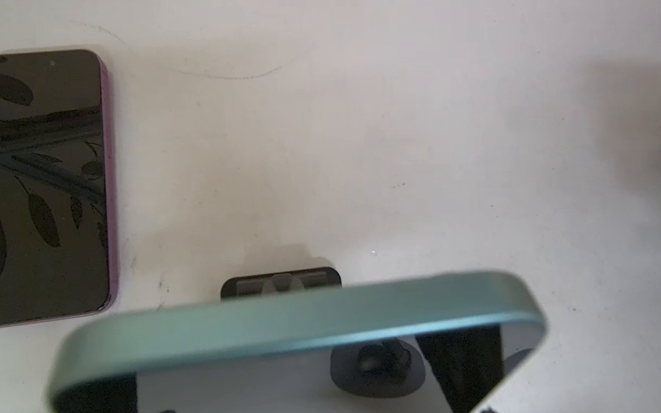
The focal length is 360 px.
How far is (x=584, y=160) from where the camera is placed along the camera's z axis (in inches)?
10.25

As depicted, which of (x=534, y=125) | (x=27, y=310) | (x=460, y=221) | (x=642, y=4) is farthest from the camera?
(x=642, y=4)

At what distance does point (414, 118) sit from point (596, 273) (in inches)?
5.96

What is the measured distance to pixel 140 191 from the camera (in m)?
0.21

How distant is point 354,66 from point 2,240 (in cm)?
23.1

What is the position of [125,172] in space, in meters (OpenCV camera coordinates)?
(-0.123, -0.019, 0.211)

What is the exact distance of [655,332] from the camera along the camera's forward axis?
0.24 metres

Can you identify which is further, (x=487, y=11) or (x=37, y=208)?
(x=487, y=11)

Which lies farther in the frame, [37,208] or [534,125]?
[534,125]

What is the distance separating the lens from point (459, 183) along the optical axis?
24.2cm

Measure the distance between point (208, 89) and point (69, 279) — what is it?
5.20 inches

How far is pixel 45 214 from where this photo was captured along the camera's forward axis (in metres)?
0.19

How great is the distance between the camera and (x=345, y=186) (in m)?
0.23

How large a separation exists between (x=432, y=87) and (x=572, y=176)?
110 mm

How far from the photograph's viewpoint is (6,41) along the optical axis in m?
0.22

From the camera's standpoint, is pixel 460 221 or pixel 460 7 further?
pixel 460 7

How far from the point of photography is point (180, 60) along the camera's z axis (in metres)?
0.23

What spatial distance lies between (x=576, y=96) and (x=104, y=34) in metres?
0.32

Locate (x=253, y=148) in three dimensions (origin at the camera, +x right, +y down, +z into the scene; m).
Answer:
(-0.049, -0.034, 0.226)

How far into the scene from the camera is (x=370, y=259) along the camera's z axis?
22.3 centimetres

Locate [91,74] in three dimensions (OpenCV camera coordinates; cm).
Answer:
(-14.4, -7.4, 21.2)

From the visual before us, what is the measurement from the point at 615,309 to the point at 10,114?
38.8 cm

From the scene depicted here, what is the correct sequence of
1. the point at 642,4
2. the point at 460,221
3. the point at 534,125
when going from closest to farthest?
the point at 460,221, the point at 534,125, the point at 642,4
